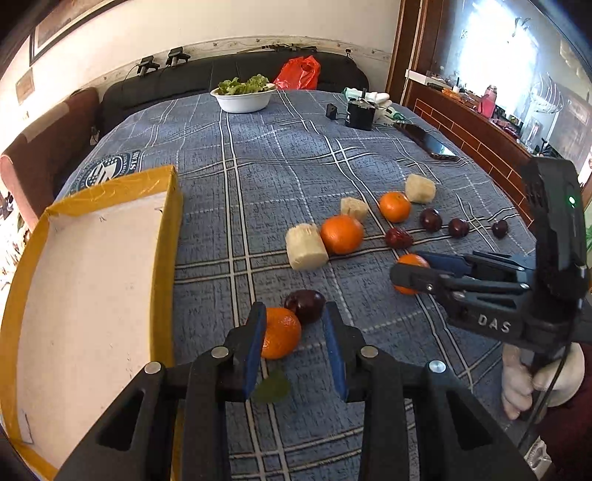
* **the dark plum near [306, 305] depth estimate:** 6.0 in
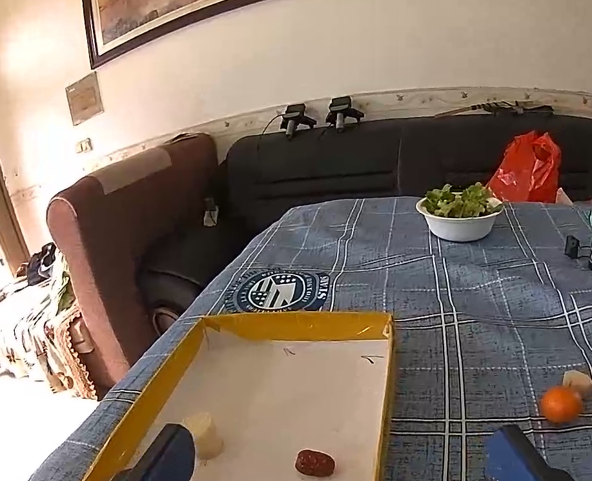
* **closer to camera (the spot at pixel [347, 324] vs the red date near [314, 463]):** the red date near [314, 463]
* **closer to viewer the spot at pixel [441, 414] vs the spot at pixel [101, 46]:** the spot at pixel [441, 414]
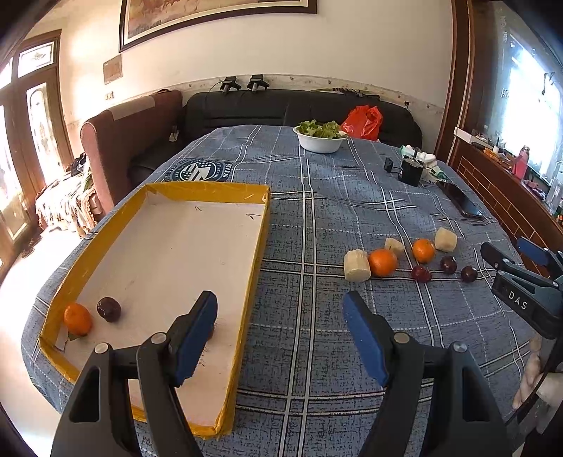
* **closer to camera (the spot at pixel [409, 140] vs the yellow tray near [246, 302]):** the yellow tray near [246, 302]
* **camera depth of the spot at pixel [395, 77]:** 47.7 in
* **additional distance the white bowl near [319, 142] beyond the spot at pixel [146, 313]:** 12.7 in
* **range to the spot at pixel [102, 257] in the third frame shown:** 9.1 in
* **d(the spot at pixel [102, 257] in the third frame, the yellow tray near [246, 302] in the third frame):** 9.3 in
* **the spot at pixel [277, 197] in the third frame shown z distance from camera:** 14.6 in
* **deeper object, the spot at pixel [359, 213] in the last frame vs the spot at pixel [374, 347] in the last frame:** the spot at pixel [359, 213] in the last frame
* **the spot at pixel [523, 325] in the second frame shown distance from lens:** 15.4 in
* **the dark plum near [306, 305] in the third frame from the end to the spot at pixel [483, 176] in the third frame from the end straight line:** 16.5 in
